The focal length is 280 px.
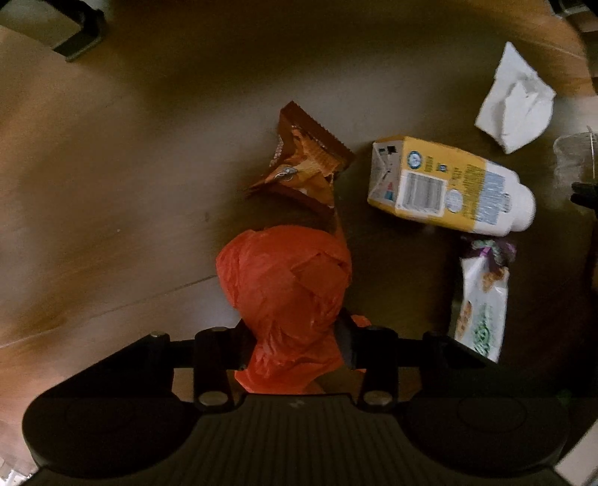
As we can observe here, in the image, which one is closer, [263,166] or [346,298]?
[263,166]

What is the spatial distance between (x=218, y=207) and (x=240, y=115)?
0.059 m

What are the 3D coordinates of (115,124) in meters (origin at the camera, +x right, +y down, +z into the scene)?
(-0.120, -0.082, 0.144)

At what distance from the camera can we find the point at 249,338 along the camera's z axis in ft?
0.354

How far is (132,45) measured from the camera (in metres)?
0.128

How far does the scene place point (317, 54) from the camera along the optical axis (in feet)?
0.486

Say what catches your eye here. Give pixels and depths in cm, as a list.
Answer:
- crumpled white paper (515, 100): 16.4 cm
- yellow-and-white milk carton (444, 183): 13.6 cm
- orange plastic bag (287, 292): 10.7 cm
- white cookie wrapper (482, 303): 20.6 cm
- brown snack wrapper (302, 160): 13.4 cm

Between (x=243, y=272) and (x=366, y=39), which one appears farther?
(x=366, y=39)

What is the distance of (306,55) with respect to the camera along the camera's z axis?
148 mm

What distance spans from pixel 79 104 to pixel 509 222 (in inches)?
12.21

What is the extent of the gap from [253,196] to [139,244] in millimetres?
85

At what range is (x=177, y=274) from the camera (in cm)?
17.7

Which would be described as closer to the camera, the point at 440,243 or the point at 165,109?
the point at 165,109

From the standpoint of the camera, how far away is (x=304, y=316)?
0.109 metres

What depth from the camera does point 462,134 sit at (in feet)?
0.567

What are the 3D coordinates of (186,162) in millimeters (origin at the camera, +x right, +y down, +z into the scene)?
(-68, -53, 158)

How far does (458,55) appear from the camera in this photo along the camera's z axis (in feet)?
0.506

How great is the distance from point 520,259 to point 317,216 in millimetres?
216
